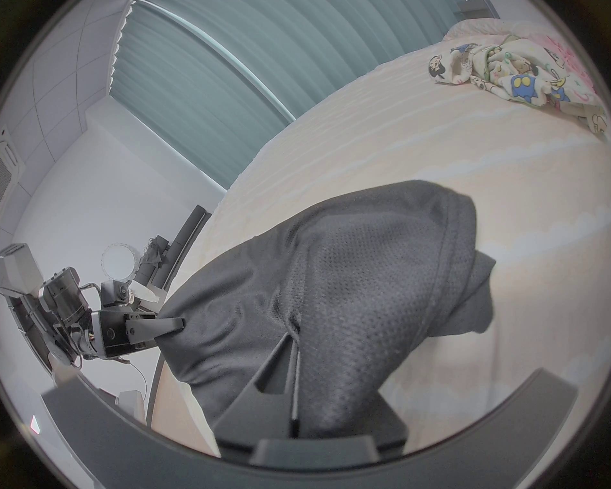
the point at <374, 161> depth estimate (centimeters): 17.4
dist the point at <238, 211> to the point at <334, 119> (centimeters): 37.6
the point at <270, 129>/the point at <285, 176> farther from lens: point at <270, 129>
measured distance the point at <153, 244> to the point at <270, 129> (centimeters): 183.1
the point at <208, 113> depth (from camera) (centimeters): 131.4
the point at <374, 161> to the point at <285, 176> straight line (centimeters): 22.5
